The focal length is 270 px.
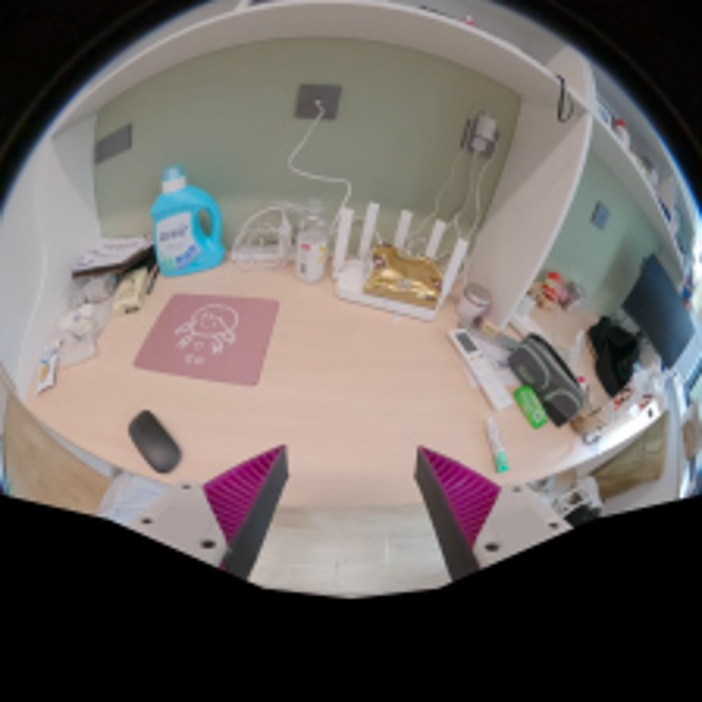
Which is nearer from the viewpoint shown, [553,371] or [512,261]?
[553,371]

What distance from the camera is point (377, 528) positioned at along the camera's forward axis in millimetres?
908

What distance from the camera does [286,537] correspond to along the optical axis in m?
0.837

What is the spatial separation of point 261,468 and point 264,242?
646mm

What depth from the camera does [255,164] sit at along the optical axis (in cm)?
49.7

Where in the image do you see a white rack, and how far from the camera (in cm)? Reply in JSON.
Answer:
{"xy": [283, 233], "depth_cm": 57.6}

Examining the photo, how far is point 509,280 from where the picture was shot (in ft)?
1.743

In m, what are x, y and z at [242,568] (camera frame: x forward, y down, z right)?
(0.068, 0.079, -0.039)

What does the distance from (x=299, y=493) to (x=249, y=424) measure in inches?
4.89

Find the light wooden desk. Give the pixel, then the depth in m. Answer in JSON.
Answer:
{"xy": [346, 393], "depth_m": 0.434}

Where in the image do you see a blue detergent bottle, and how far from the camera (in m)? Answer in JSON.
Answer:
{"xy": [186, 220], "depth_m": 0.472}

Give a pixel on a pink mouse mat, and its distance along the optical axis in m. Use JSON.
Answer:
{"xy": [208, 333], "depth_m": 0.464}

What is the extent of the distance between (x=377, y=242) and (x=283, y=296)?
281 mm

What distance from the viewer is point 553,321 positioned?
71.2 cm

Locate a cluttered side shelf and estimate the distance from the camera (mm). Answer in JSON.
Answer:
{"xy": [578, 318], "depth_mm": 788}

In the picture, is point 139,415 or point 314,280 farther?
point 314,280

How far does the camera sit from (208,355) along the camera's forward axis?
0.433 m

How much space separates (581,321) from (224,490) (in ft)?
3.905

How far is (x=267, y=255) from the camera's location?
0.618m

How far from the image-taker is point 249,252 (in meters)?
0.620

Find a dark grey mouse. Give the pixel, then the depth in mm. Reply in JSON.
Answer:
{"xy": [155, 440], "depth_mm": 296}

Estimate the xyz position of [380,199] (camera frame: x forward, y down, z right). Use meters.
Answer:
(0.585, -0.362, 0.070)

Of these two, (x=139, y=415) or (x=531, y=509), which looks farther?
(x=139, y=415)
